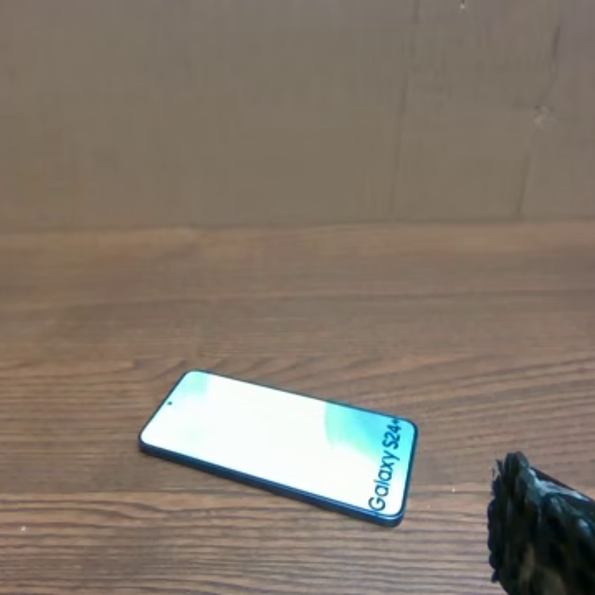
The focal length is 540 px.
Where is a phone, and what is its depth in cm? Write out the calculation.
Pixel: (321, 452)
Edges: (160, 405), (408, 476)
Span in pixels = √((408 - 160)² + (476 - 405)²) = 258 px
Real span ≈ 15.7 cm
Distance = focal length · real span / span in pixels = 540 · 15.7 / 258 = 32.9 cm
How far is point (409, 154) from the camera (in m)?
0.585
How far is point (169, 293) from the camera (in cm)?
49.1
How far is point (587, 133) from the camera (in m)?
0.573
